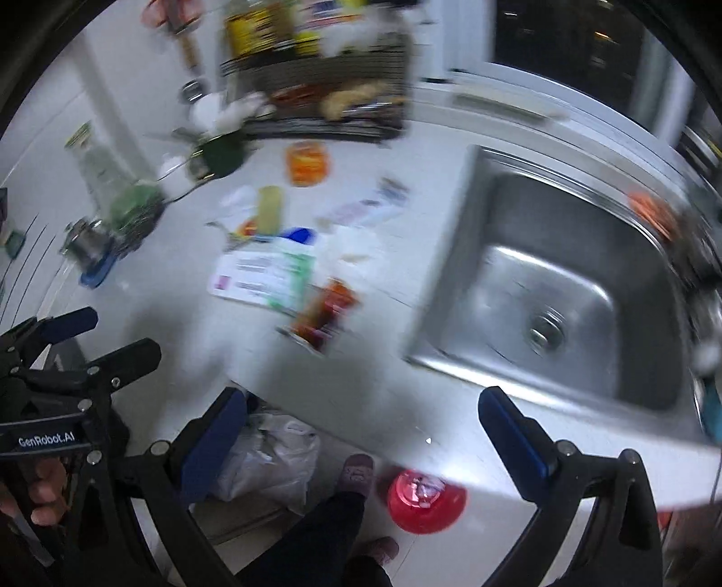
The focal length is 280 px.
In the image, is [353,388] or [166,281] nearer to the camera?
[353,388]

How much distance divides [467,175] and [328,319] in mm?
269

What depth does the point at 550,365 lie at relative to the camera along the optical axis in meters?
0.337

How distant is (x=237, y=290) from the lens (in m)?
0.289

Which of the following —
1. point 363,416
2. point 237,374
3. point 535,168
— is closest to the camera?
point 363,416

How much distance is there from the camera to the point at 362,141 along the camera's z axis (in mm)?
413

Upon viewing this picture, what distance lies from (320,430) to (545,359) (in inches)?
13.85

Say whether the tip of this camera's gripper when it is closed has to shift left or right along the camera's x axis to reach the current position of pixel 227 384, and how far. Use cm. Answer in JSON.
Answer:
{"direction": "left", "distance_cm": 12.3}

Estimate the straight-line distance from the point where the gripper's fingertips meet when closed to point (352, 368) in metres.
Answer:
0.093

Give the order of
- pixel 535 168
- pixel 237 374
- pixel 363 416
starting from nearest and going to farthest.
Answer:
pixel 363 416 < pixel 237 374 < pixel 535 168

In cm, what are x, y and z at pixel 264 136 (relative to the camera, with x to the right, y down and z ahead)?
(-18.6, -34.4, 46.3)

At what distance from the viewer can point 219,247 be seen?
33.7cm

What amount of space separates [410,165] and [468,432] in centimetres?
34.1

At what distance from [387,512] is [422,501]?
143 mm

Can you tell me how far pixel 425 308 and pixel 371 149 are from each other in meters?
0.303

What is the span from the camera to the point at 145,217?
39.6 centimetres

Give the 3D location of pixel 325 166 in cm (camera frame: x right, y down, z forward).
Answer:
(-4.1, -18.8, 33.7)

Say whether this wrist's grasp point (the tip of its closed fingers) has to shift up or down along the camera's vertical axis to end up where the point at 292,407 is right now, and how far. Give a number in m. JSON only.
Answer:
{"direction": "down", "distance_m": 0.048}

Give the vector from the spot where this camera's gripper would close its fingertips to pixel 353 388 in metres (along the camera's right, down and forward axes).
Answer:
(-0.003, 0.030, 0.083)

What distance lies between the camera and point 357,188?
1.122 feet

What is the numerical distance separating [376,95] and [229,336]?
41.9cm

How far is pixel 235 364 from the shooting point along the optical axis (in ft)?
0.798

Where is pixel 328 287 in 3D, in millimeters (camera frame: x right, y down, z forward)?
(-26, -17, 263)

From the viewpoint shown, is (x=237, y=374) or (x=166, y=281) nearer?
(x=237, y=374)

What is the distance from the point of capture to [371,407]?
201 millimetres

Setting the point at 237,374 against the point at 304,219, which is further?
the point at 304,219

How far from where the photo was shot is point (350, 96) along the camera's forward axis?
35.2cm
